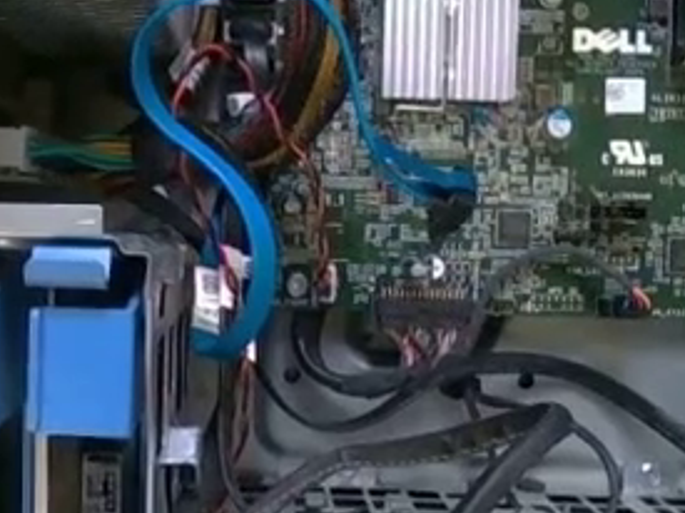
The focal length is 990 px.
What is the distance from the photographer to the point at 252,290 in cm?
23.3

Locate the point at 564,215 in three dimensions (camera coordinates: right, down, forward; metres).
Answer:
(0.073, -0.014, 0.342)

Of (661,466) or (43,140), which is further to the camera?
(661,466)

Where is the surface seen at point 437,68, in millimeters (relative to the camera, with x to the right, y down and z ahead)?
(30, -62, 331)

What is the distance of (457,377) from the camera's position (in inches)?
13.10

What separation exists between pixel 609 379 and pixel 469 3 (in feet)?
0.45

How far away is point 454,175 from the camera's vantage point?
335 mm

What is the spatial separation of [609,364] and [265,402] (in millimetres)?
121

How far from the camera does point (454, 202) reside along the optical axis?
33.3 cm

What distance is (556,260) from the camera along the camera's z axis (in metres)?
0.34

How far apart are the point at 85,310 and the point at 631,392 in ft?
0.73

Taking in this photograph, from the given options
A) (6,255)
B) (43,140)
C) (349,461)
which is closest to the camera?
(6,255)

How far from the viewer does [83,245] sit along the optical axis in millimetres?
196

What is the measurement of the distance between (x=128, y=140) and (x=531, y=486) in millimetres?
185

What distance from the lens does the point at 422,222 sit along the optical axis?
0.34 meters

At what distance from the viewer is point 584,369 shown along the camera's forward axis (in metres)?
0.35

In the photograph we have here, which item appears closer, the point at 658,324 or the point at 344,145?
the point at 344,145
